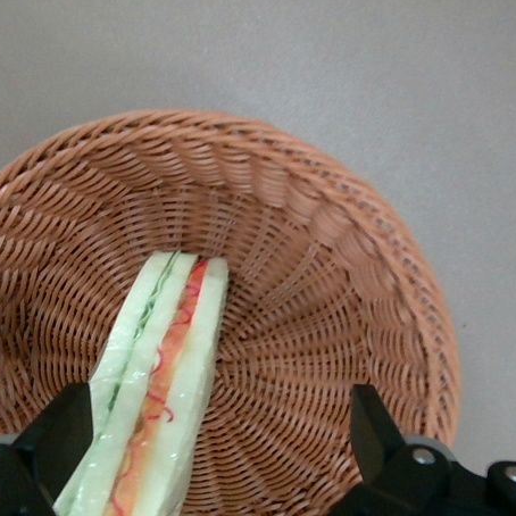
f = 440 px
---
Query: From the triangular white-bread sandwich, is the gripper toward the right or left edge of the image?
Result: Right
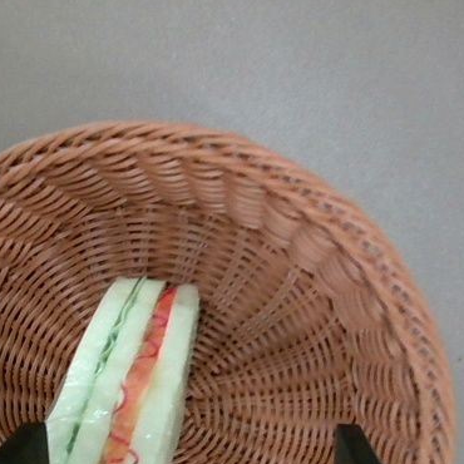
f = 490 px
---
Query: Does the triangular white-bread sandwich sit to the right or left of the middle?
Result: Left
